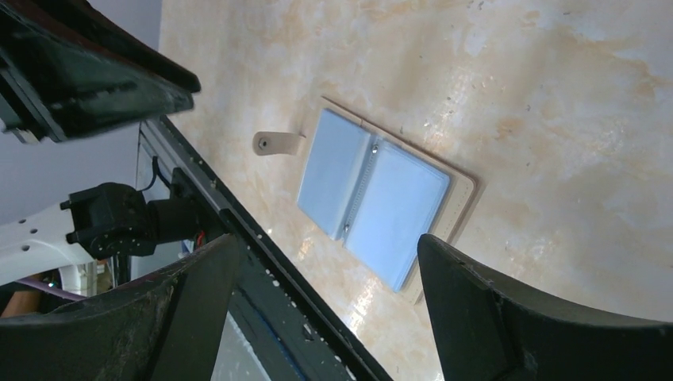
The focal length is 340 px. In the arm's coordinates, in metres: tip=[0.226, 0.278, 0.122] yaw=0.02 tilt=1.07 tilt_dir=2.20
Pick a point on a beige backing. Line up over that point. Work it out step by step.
Beige backing: pixel (462, 190)
Spot straight below the gripper: (446, 217)
Offset right in the image ≈ 0.010 m
Offset up in the image ≈ 0.017 m
Image right, in the arm's axes = (cos(yaw), sin(yaw)) = (cos(0.02), sin(0.02)) = (1.000, 0.020)
Image up, in the arm's axes = (-sin(yaw), cos(yaw)) = (-0.020, 1.000)
Move = offset right × image right + offset up × image up = 0.010 × (1.000, 0.020) + 0.017 × (-0.020, 1.000) = (0.010, 0.017) m
New position = tip + move = (0.226, 0.278) + (0.010, 0.017) = (0.236, 0.295) m
Length of the move = √(0.010² + 0.017²) = 0.01972 m
Lined up to begin with (within 0.02 m)? 0.01972 < 0.02, so yes
